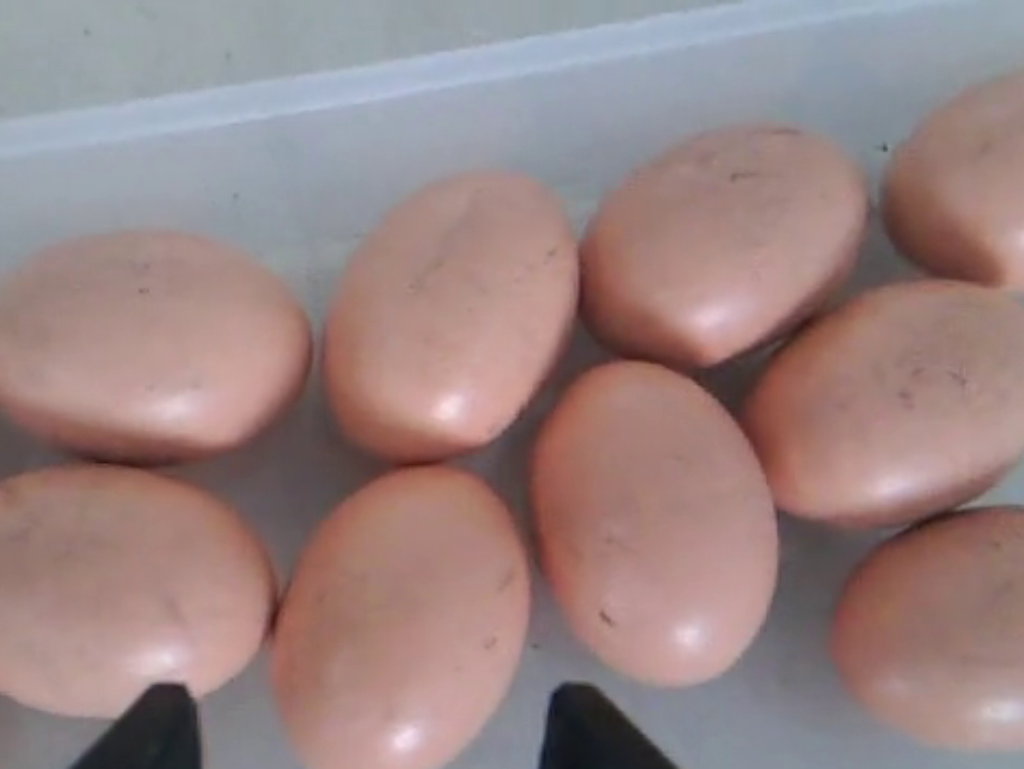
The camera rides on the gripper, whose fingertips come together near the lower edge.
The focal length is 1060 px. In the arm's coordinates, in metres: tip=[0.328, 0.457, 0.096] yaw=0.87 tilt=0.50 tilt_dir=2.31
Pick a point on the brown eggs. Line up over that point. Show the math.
Brown eggs: pixel (401, 629)
Going straight down, the gripper lands at: (351, 724)
Gap right in the image: about 0.008 m
Gap up in the image: about 0.014 m
Image right, in the arm's axes = (cos(yaw), sin(yaw)) = (cos(0.87), sin(0.87)) = (0.645, 0.764)
Image up, in the arm's axes = (-sin(yaw), cos(yaw)) = (-0.764, 0.645)
Move = gap right * image right + gap up * image up = 0.008 * (0.645, 0.764) + 0.014 * (-0.764, 0.645) = (-0.006, 0.015) m
Goal = tip + move = (0.328, 0.457) + (-0.006, 0.015) = (0.322, 0.472) m
Distance to move = sqrt((-0.006)^2 + 0.015^2) = 0.016 m
Lined up before moving (within 0.02 m)? 0.016 < 0.02, so yes
